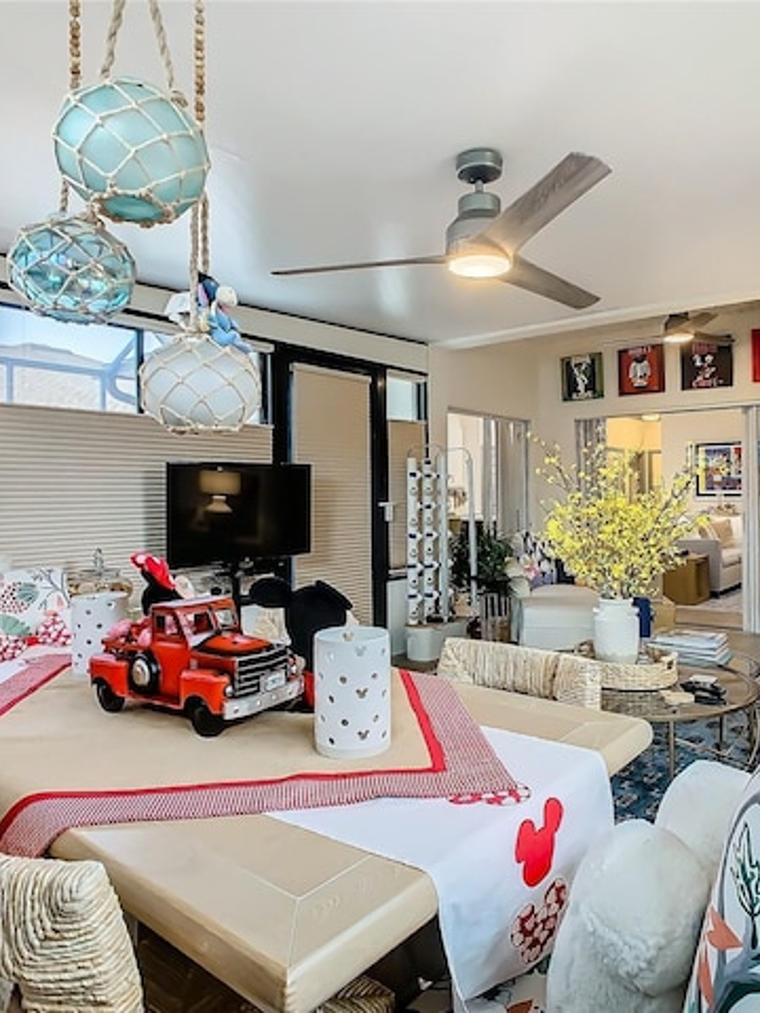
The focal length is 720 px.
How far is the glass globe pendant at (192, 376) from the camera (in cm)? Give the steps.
Edges: (139, 382), (260, 382)
Actual size ≈ 25.9 cm
Size in the image = 260 - 139 = 121 px
Depth = focal length · actual size / size in the image = 720 · 25.9 / 121 = 154.1 cm
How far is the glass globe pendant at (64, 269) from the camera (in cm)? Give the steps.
Edges: (7, 269), (136, 269)
Actual size ≈ 26.7 cm
Size in the image = 136 - 7 = 129 px
Depth = focal length · actual size / size in the image = 720 · 26.7 / 129 = 149.0 cm
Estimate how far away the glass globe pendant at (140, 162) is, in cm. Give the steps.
Edges: (53, 153), (207, 153)
Actual size ≈ 23.7 cm
Size in the image = 207 - 53 = 154 px
Depth = focal length · actual size / size in the image = 720 · 23.7 / 154 = 110.8 cm
